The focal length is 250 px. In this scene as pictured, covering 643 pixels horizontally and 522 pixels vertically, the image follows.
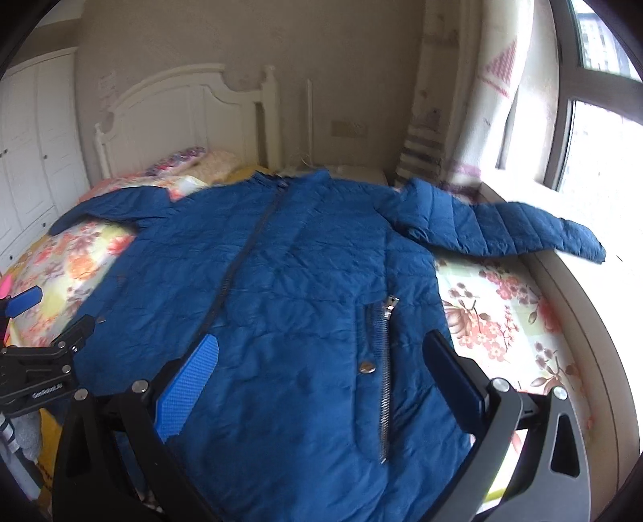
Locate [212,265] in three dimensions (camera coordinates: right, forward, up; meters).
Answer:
(-0.155, 0.333, -0.001)

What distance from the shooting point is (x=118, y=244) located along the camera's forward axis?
40.8 cm

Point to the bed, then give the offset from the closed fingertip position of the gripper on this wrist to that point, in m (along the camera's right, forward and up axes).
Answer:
(502,313), offset (0.254, 0.148, -0.032)

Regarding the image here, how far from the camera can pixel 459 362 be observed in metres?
0.079

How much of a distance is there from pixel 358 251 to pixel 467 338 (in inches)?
7.49

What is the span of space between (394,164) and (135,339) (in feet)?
4.212

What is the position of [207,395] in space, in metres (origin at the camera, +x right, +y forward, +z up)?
(-0.104, 0.188, -0.120)

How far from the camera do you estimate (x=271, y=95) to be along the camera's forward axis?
0.995 meters

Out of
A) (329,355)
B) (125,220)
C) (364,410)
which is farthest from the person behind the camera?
(125,220)

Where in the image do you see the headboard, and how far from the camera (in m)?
(181, 117), 1.085 m

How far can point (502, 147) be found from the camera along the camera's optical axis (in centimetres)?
63.7

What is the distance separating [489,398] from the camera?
6.0 cm

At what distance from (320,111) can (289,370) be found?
1211 mm

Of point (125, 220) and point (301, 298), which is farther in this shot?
point (125, 220)

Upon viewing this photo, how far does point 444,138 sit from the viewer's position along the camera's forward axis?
0.751 metres

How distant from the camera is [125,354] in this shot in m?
0.214

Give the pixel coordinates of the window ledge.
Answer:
(571, 289)

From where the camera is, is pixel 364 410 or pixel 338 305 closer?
pixel 364 410

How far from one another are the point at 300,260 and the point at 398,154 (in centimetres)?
107.6

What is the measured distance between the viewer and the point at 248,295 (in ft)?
0.939
